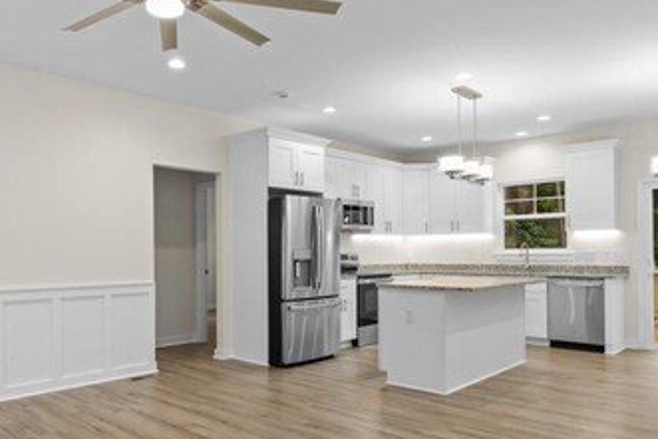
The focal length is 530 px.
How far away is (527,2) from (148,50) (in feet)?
9.28

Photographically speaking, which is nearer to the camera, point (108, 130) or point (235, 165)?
point (108, 130)

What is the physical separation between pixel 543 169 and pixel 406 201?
1.97 meters

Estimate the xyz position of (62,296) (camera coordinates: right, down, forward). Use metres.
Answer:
(-2.49, 0.72, 4.65)

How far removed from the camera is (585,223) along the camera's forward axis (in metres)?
7.44

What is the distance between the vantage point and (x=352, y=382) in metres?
5.06

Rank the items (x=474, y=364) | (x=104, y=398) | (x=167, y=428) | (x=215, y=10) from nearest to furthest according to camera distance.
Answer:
1. (x=215, y=10)
2. (x=167, y=428)
3. (x=104, y=398)
4. (x=474, y=364)

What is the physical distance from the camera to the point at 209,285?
26.4ft

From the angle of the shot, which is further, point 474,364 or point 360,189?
point 360,189

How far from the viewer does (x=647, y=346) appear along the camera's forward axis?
23.4ft

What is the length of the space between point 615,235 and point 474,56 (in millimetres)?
4006

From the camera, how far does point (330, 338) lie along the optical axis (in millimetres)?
6271

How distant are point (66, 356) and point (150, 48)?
2.86 meters

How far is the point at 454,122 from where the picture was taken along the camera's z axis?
23.3ft

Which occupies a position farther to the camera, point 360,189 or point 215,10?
point 360,189

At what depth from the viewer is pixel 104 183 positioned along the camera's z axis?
5.10 m

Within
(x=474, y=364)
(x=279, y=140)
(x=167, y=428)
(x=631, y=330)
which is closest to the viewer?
(x=167, y=428)

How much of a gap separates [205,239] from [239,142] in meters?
2.01

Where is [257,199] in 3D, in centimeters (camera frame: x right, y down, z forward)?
(-85, -22, 602)

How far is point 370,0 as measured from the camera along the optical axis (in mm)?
3659

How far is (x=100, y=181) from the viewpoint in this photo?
5072mm

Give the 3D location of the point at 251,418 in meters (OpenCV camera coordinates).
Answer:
(-0.60, 1.51, 3.88)

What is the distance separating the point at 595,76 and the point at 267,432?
175 inches
